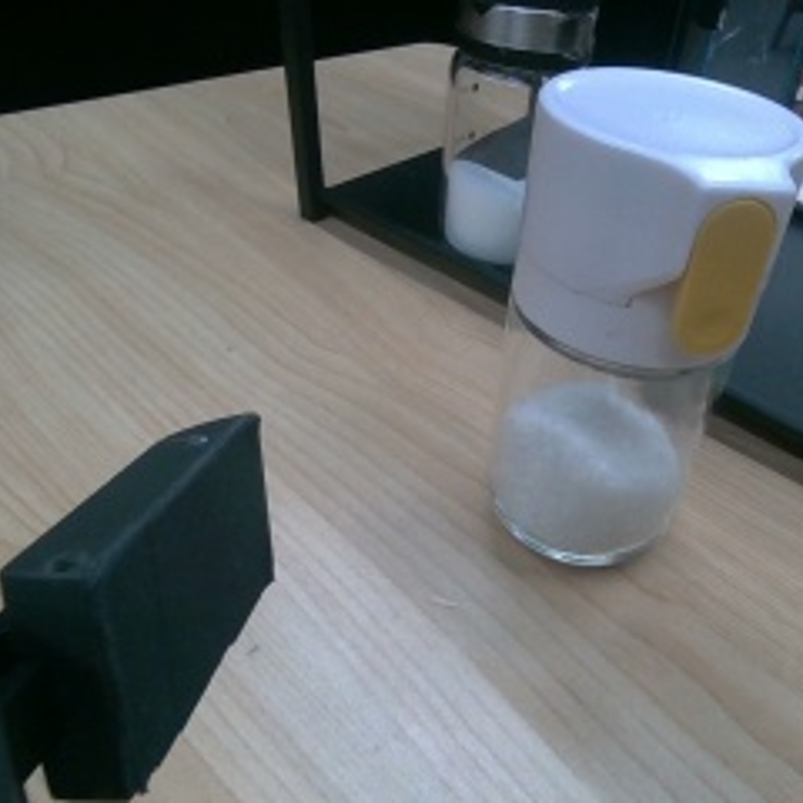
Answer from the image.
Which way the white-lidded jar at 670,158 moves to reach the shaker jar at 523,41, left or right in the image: left.
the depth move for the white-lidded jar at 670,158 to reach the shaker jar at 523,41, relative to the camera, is farther
